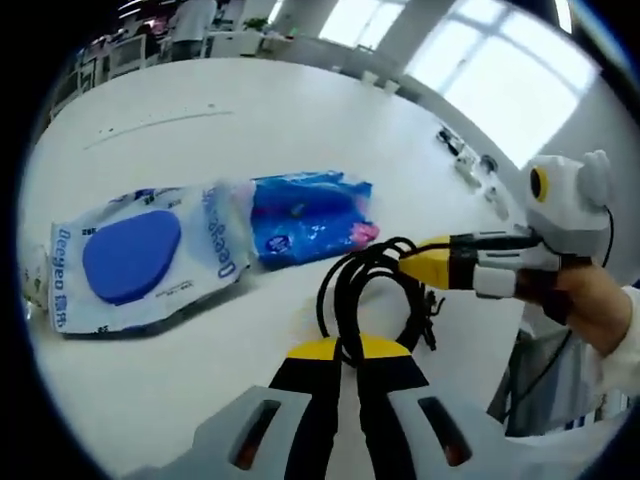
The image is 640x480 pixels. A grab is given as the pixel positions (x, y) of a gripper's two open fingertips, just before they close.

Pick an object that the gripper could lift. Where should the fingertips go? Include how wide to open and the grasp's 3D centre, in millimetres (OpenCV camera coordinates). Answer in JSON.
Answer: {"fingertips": [[304, 178], [305, 231]], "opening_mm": 73, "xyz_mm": [-34, -42, 196]}

